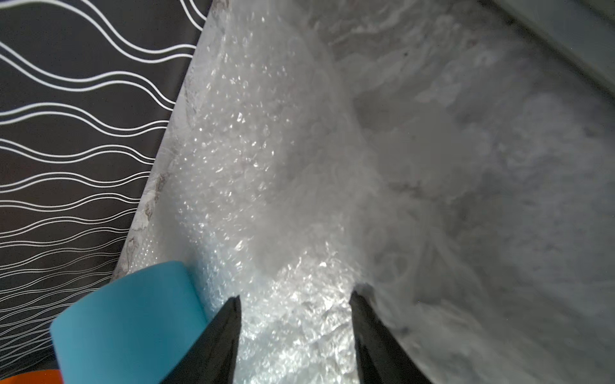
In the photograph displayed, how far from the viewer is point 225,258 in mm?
144

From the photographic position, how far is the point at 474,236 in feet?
0.221

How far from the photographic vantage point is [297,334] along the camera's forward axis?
111 mm

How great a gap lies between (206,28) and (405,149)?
5.69 inches

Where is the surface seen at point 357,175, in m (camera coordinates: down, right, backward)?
(-0.006, 0.023, -0.087)

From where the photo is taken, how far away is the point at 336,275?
9.5cm

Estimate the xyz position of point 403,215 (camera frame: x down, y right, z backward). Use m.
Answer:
(0.009, 0.037, -0.078)

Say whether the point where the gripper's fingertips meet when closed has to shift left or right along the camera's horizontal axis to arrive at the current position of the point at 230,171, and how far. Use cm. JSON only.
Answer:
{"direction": "left", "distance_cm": 4.4}

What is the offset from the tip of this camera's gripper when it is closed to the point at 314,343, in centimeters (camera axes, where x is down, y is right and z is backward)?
(2.0, 0.6, -1.0)

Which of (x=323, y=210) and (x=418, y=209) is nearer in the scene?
(x=418, y=209)

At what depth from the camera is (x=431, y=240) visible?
0.074m

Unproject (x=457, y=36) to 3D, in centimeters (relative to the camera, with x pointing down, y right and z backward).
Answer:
(-4.5, 4.9, -6.8)

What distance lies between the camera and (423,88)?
0.242ft

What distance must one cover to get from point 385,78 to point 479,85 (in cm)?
2.9

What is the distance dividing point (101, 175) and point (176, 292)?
0.175 m

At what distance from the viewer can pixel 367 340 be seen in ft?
0.243

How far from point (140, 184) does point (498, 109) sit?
0.342 metres

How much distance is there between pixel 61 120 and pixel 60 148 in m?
0.034

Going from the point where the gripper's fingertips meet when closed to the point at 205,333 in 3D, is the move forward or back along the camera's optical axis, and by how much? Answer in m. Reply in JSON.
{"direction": "back", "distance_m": 0.023}

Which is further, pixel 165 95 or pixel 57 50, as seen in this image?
pixel 165 95

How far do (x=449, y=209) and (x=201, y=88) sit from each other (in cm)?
15.6

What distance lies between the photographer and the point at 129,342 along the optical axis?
136mm

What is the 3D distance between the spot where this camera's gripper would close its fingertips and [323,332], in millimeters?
17

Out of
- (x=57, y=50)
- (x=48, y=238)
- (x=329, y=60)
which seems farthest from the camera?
(x=48, y=238)

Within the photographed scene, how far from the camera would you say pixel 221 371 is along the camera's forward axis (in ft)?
0.253

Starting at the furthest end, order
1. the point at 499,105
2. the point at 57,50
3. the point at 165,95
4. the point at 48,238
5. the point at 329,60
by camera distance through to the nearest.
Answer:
the point at 48,238 > the point at 165,95 > the point at 57,50 > the point at 329,60 > the point at 499,105
